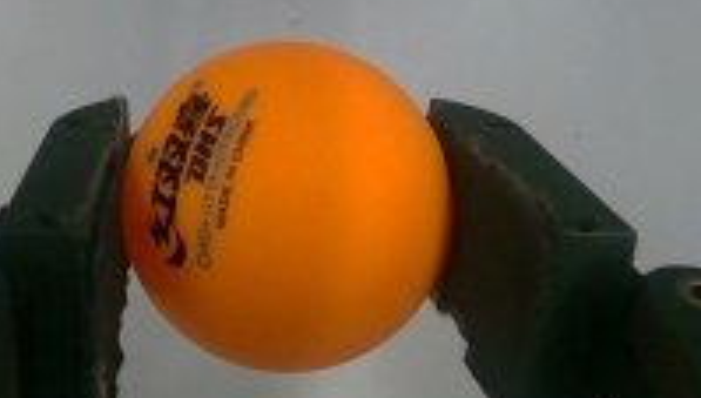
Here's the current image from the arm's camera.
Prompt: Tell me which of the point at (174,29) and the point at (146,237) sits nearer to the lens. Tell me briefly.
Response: The point at (146,237), by the look of it.

